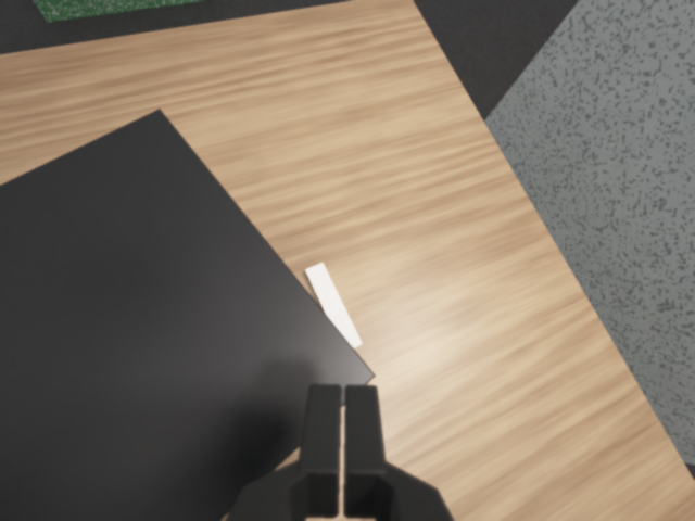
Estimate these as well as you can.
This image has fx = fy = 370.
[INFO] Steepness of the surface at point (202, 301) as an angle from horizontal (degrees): 0
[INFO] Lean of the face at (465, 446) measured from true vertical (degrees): 90
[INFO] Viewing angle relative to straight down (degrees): 20
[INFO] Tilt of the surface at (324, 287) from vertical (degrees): 90
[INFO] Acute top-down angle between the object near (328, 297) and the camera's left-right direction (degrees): 64
